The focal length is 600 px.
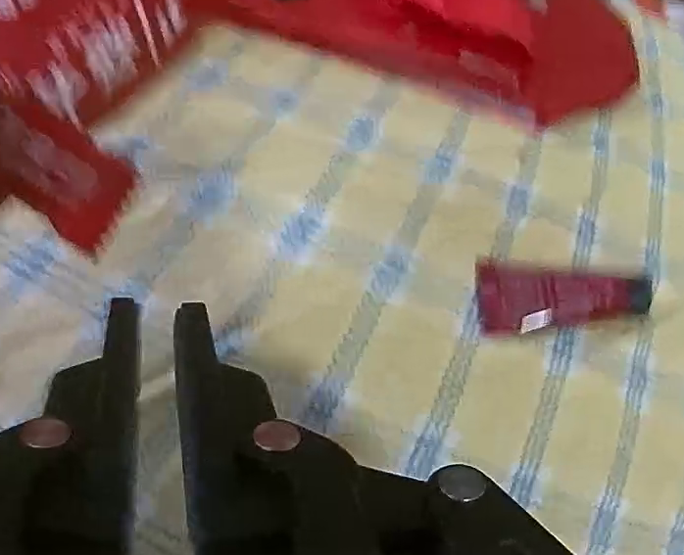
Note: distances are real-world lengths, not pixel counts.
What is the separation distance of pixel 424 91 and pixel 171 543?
0.169 meters

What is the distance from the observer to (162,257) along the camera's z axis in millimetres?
158

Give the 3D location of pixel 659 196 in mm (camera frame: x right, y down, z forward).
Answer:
(125, -23, 211)

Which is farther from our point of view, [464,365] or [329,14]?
[329,14]

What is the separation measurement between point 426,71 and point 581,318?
102mm

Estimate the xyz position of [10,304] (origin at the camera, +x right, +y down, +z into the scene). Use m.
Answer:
(-0.084, 0.010, 0.139)

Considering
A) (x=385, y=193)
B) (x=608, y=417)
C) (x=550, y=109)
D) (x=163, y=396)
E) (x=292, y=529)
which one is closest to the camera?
(x=292, y=529)

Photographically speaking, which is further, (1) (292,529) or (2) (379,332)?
(2) (379,332)

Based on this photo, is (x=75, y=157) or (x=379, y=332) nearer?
(x=75, y=157)

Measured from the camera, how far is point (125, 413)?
88mm

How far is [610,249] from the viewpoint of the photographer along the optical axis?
0.191 m

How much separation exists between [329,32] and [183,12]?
86 millimetres

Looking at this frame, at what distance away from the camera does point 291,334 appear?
0.154 metres

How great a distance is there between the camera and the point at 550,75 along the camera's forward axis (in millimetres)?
218

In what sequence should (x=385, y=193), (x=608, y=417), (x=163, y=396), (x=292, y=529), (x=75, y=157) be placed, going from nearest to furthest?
(x=292, y=529)
(x=75, y=157)
(x=163, y=396)
(x=608, y=417)
(x=385, y=193)

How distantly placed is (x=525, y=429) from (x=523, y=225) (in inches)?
2.59

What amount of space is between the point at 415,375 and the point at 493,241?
5.2 cm

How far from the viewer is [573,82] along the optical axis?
21.9 centimetres

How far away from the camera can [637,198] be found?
207mm

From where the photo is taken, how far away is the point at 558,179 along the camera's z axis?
0.203 metres

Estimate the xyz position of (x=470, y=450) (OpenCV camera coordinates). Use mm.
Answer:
(35, 44, 148)

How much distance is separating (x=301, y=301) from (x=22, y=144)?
82 millimetres

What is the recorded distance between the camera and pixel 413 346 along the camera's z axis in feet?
0.523
